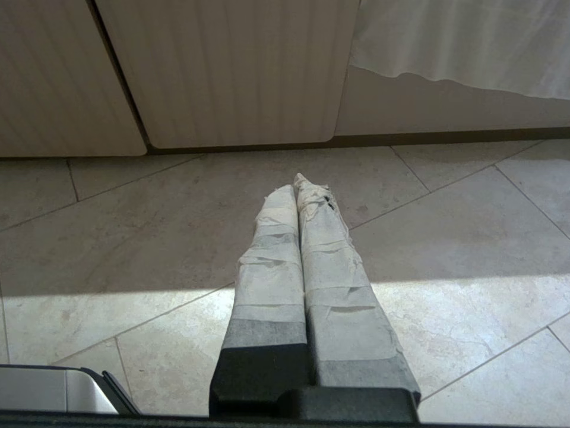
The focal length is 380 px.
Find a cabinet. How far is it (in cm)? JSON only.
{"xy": [240, 72], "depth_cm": 71.9}
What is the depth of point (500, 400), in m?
0.65
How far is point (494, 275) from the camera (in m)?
0.77
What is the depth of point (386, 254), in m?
0.79
